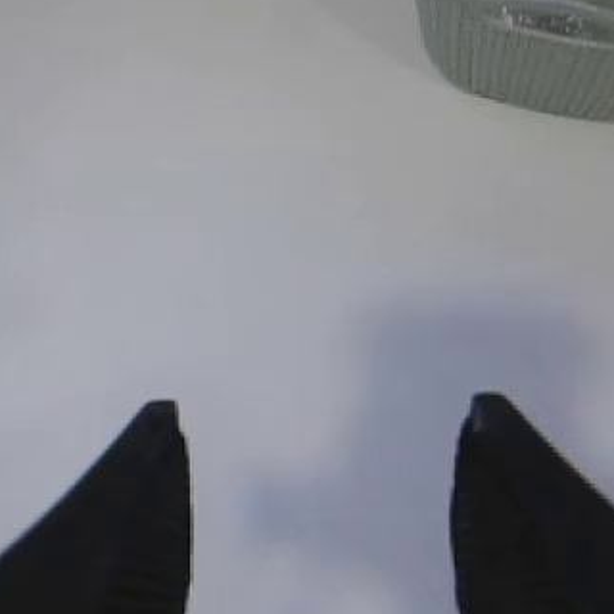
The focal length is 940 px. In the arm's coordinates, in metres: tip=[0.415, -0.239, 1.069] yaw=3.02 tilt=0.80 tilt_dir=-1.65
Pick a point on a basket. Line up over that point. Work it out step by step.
Basket: pixel (609, 73)
Where the gripper would land: (333, 543)
Gap right in the picture ≈ 0.133 m
Gap up in the picture ≈ 0.207 m
Picture right, in the arm's axes = (cos(yaw), sin(yaw)) = (cos(3.02), sin(3.02)) = (-0.993, 0.121)
Picture up, in the arm's axes = (-sin(yaw), cos(yaw)) = (-0.121, -0.993)
Move = gap right × picture right + gap up × picture up = 0.133 × (-0.993, 0.121) + 0.207 × (-0.121, -0.993) = (-0.157, -0.189) m
New position = tip + move = (0.415, -0.239) + (-0.157, -0.189) = (0.258, -0.428) m
Distance to move = √((-0.157)² + (-0.189)²) = 0.246 m
Lined up already (within 0.02 m)? 0.246 ≥ 0.02, so no
